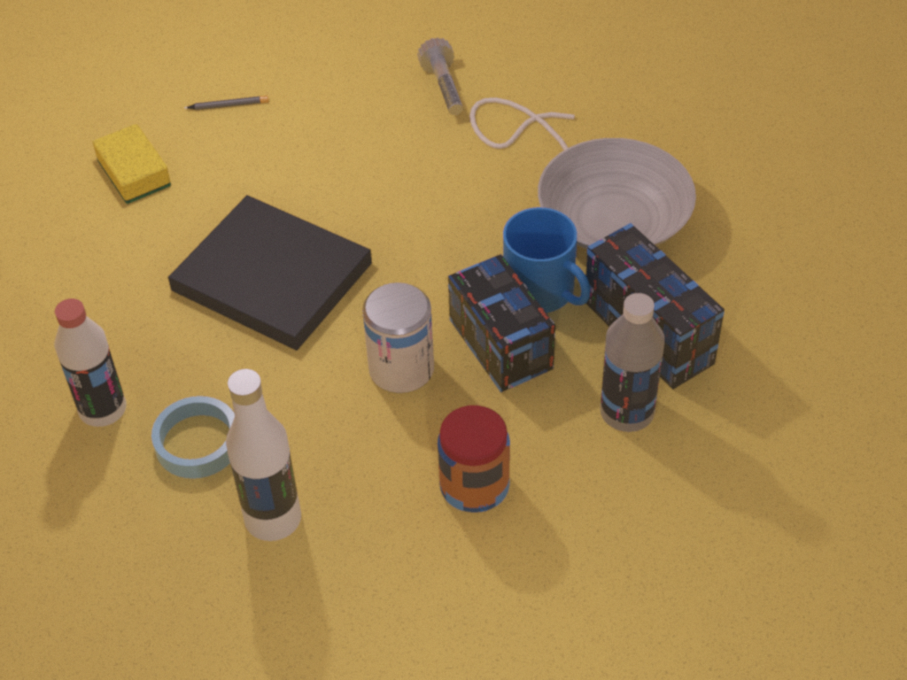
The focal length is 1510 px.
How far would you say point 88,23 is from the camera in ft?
6.932

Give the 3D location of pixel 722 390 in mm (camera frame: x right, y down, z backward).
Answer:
(299, 57, -1681)

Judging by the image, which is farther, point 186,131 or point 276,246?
point 186,131

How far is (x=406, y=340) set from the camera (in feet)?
5.298

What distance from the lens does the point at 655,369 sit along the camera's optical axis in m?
1.578

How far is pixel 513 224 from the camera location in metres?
1.739

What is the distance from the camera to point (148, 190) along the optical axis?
1.888 meters

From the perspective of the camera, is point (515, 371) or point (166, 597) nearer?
point (166, 597)

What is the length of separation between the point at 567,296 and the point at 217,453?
1.438ft

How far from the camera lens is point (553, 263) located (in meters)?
1.694

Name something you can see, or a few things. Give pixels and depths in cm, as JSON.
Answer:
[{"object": "box", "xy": [271, 271], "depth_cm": 177.5}, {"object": "bottle", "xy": [88, 366], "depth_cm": 159.0}]

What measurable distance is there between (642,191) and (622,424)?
0.361 m

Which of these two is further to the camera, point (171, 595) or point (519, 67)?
point (519, 67)

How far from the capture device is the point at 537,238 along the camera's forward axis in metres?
1.778

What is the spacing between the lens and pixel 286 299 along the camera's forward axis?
1.746m

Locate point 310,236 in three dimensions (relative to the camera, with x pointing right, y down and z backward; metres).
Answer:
(-0.171, -0.123, -1.808)

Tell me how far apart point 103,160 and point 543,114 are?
564 mm

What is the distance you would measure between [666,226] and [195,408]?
23.67 inches
